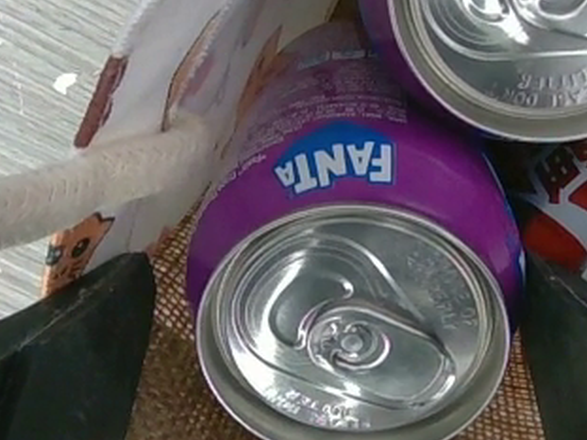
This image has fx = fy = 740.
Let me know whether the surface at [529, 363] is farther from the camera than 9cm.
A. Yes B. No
A
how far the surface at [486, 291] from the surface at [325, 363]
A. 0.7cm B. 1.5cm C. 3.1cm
C
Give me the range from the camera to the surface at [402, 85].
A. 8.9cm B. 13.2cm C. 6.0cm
B
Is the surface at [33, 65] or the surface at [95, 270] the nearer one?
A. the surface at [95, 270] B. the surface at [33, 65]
A
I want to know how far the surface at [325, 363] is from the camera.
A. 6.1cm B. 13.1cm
B
